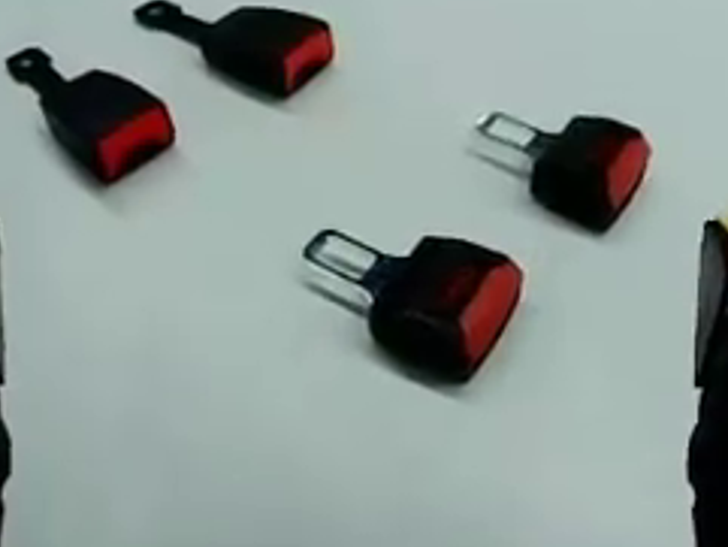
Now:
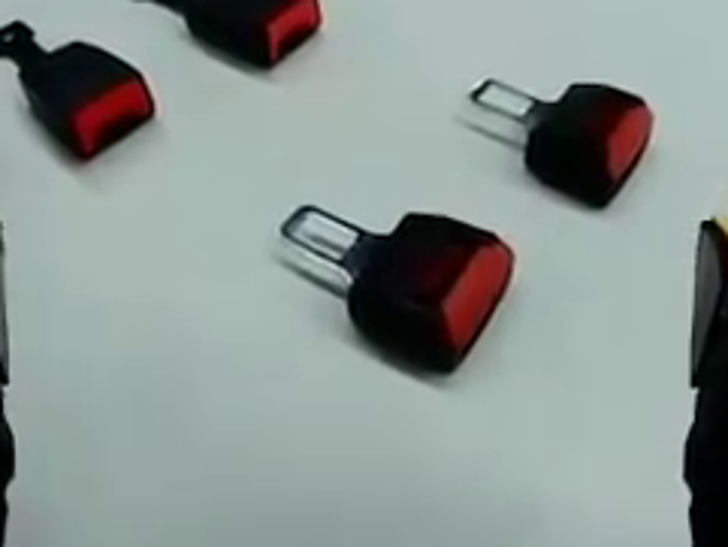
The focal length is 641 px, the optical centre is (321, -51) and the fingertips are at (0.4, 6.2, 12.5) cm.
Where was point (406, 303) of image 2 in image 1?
[425, 319]
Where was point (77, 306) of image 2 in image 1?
[96, 322]
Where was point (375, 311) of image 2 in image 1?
[394, 327]
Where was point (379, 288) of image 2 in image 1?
[398, 305]
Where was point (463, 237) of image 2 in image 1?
[477, 258]
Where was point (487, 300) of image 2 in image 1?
[499, 317]
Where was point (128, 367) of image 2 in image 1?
[155, 380]
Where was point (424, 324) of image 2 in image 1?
[441, 338]
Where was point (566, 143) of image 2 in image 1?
[570, 173]
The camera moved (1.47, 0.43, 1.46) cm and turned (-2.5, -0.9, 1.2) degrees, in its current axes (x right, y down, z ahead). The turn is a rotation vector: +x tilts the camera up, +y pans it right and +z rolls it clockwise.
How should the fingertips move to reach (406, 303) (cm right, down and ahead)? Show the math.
Same point in image 1: (425, 319)
Lens distortion: too large to triangulate
Depth by eye ≈ 18.8 cm
Right of the camera ≈ 2.8 cm
Down from the camera ≈ 11.8 cm
From the fingertips = (right, down, depth) − fingertips = (2.8, 11.8, 18.8) − (0.4, 6.2, 12.5) = (2.4, 5.6, 6.3) cm
Between the fingers? no
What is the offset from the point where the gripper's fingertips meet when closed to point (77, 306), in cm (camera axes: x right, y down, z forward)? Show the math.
Same point in image 1: (96, 322)
Lens distortion: too large to triangulate
Depth by eye ≈ 21.4 cm
Right of the camera ≈ -9.8 cm
Down from the camera ≈ 14.3 cm
From the fingertips = (right, down, depth) − fingertips = (-9.8, 14.3, 21.4) − (0.4, 6.2, 12.5) = (-10.2, 8.1, 8.9) cm
Between the fingers? no
